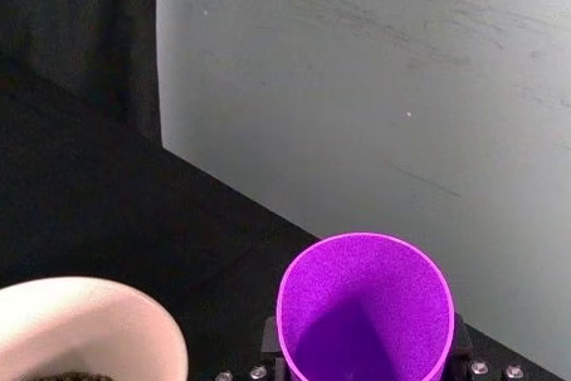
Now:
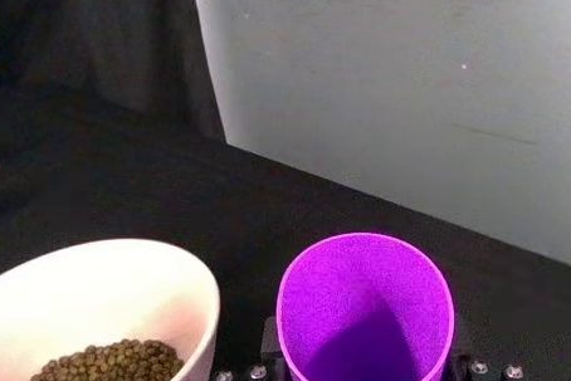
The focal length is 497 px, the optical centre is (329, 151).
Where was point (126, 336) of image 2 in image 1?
[72, 368]
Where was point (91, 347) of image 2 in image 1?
[36, 377]
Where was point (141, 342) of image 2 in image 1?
[88, 376]
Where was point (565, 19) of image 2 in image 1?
[505, 94]
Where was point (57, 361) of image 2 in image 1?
out of view
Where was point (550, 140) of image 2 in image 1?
[471, 195]
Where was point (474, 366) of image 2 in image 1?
on the gripper
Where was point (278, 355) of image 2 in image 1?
on the gripper
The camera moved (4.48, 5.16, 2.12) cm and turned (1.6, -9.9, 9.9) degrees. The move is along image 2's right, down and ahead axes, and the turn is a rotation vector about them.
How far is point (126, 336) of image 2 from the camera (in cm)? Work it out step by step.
In image 1: (72, 368)
Lens distortion: small
Without the rotation = (72, 368) rotated by (-1.6, 9.9, -9.9) degrees = (209, 402)
Shift in x = 209 − 126 = 83 px
Pixels from centre = 209 − 329 = -120 px
Depth = (focal length × move right − pixels from centre × move ahead) ÷ shift = (497 × 4.48 − (-120) × 2.12) ÷ 83 = (2226.56 − (-254.4)) ÷ 83 = 2480.96 ÷ 83 = 29.9 cm
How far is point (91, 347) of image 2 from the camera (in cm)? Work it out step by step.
In image 1: (36, 377)
Lens distortion: small
Without the rotation = (36, 377) rotated by (-1.6, 9.9, -9.9) degrees = (179, 414)
Shift in x = 179 − 91 = 88 px
Pixels from centre = 179 − 329 = -150 px
Depth = (focal length × move right − pixels from centre × move ahead) ÷ shift = (497 × 4.48 − (-150) × 2.12) ÷ 88 = (2226.56 − (-318)) ÷ 88 = 2544.56 ÷ 88 = 28.9 cm
